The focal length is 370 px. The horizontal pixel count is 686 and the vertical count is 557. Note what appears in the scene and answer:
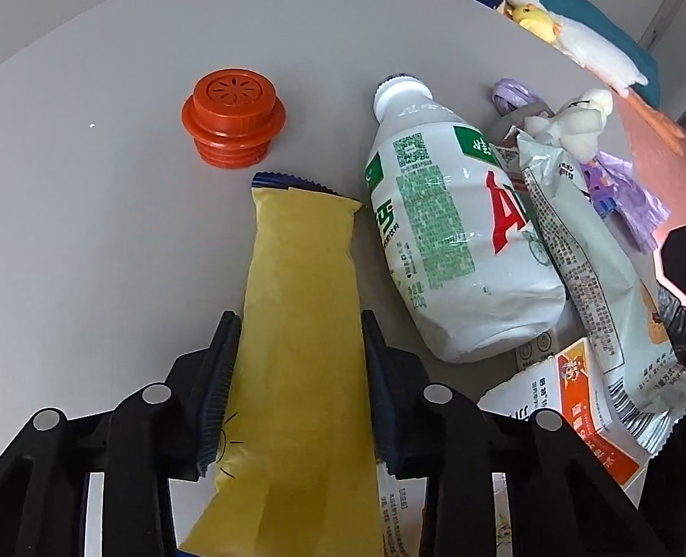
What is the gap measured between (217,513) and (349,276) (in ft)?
0.261

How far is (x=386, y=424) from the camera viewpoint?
0.081m

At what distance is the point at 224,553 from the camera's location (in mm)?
62

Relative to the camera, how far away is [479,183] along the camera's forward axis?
0.136 m

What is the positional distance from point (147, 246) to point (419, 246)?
0.333 ft

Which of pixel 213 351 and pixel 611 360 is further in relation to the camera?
pixel 611 360

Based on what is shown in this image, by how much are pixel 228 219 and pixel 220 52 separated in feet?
0.414

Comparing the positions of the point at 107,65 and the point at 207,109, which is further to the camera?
the point at 107,65

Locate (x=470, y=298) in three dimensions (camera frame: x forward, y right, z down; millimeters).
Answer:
(121, 43, 7)

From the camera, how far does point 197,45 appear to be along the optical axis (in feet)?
0.616

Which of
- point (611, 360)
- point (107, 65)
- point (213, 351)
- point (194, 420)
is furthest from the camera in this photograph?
point (107, 65)

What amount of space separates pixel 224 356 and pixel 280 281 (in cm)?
2.9

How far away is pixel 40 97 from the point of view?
14.2 centimetres

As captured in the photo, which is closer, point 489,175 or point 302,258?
point 302,258

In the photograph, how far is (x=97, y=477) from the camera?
91 millimetres

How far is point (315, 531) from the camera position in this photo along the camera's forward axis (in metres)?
0.070

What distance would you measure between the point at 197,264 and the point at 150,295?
0.021 metres

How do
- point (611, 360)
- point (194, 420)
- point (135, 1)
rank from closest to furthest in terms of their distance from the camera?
point (194, 420)
point (611, 360)
point (135, 1)

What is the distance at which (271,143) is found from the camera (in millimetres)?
166

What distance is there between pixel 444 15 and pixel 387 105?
240 millimetres

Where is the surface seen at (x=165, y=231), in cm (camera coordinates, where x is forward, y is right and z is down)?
(13.4, -6.9, -1.8)

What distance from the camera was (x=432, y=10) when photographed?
0.988 feet

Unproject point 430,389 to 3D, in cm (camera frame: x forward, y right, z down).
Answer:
(8.3, 2.0, 2.6)
